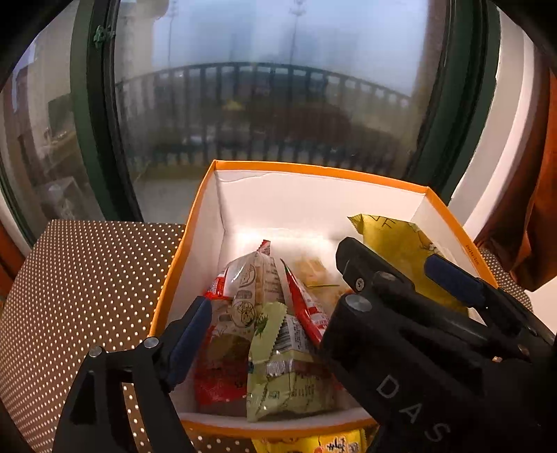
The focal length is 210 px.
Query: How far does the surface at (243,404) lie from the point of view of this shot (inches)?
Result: Approximately 5.2 inches.
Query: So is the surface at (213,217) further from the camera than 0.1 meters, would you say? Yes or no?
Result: yes
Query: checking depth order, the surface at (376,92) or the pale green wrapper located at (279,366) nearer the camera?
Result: I'd say the pale green wrapper located at (279,366).
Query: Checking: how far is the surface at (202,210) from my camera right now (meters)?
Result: I'd say 0.176 meters.
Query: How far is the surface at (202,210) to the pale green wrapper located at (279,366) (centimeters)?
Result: Just about 13.8 centimeters.
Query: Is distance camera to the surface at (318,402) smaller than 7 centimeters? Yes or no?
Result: no
